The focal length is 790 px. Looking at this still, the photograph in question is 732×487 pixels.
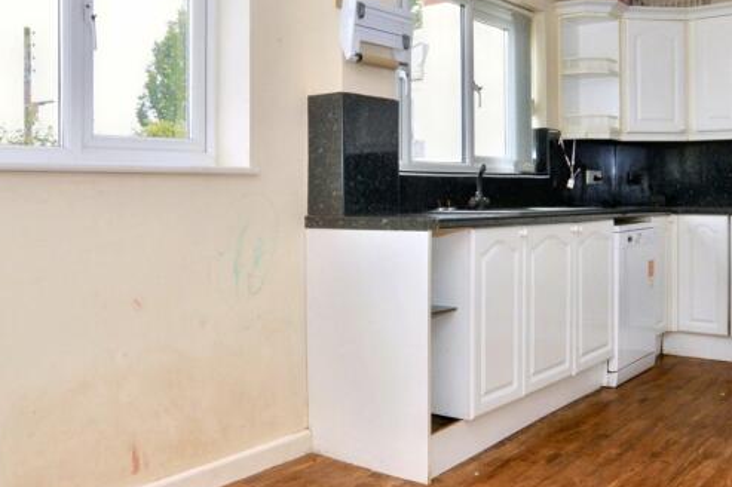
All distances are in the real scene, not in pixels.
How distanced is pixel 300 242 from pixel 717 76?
3.25 m

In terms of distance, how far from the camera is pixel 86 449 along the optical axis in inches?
98.1

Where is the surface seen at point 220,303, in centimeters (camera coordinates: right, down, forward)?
(-53, 21, 288)

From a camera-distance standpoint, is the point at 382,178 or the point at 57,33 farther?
the point at 382,178

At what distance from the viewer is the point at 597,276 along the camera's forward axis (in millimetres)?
3987

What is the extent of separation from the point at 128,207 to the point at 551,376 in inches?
79.8

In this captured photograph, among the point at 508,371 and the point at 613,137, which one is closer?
the point at 508,371

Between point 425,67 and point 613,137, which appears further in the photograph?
point 613,137

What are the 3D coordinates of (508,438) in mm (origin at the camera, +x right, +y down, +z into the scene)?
(611, 829, 3404)

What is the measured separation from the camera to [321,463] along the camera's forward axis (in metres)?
3.12

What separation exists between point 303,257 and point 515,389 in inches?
41.0

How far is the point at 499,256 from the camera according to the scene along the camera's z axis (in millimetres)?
3173

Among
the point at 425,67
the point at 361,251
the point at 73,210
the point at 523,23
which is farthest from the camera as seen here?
the point at 523,23

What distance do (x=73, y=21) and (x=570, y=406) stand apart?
2.83 meters

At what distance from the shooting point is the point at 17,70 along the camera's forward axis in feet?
7.95

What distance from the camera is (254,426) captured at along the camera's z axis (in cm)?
303

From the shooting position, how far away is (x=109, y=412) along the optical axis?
2.55 m

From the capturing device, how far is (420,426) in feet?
9.49

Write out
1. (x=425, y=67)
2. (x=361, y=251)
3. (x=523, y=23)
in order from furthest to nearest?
(x=523, y=23)
(x=425, y=67)
(x=361, y=251)

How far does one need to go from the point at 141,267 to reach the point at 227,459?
79 cm

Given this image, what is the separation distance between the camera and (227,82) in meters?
3.00

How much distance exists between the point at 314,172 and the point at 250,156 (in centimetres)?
33

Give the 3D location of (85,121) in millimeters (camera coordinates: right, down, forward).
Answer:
(-916, -403, 2562)
